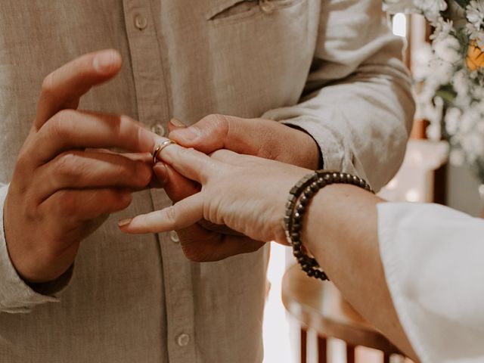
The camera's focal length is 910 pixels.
the dark beaded bracelet at (300, 207) z-depth: 61 centimeters
measured depth of the point at (324, 72): 84 centimeters
camera depth of the point at (104, 60): 60 centimeters
measured depth of the point at (97, 258): 73 centimeters
depth at the point at (161, 40): 75 centimeters
3D distance between the dark beaded bracelet at (300, 207) and the point at (161, 40): 22 centimeters
range the point at (104, 60) to the point at (324, 72): 30 centimeters
